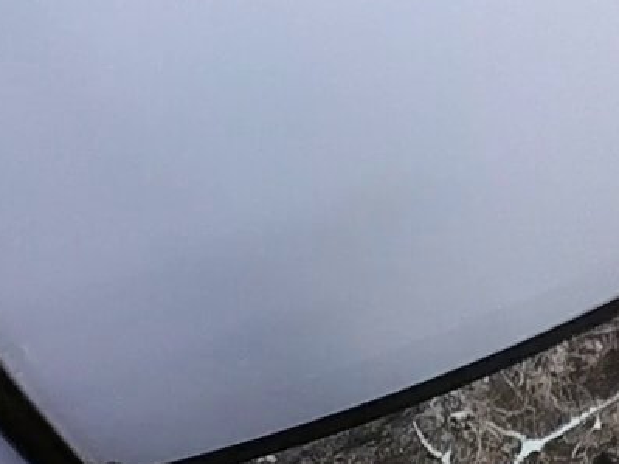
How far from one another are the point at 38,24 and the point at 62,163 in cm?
9.3

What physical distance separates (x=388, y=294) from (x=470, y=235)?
3.19 inches

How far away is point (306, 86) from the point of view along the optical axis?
333 millimetres

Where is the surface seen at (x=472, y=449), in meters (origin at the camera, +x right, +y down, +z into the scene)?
(0.125, 0.172, 0.381)

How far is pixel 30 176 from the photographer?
0.326 metres

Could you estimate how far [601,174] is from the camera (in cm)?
41.1

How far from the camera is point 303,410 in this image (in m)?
0.467

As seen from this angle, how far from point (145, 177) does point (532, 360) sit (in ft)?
1.164

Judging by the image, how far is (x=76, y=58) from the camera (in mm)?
296

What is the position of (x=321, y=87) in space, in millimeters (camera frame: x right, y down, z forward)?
(7, -93, 335)

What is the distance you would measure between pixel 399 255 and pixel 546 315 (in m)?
0.183

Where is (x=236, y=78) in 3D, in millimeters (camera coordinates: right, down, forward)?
(-46, -96, 322)

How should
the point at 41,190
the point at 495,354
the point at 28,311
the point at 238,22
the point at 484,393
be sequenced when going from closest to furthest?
the point at 238,22 < the point at 41,190 < the point at 28,311 < the point at 484,393 < the point at 495,354

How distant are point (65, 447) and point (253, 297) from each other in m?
0.244

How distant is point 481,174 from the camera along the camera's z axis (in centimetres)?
38.8

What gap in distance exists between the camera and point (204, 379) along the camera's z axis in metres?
0.431

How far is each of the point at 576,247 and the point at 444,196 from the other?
0.514 feet

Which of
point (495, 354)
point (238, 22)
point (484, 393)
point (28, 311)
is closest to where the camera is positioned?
point (238, 22)

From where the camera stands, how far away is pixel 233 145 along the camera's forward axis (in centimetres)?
34.3

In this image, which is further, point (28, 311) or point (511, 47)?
point (28, 311)

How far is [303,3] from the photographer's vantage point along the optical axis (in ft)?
1.007

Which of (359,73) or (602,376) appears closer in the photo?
(359,73)

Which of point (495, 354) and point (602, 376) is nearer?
point (602, 376)
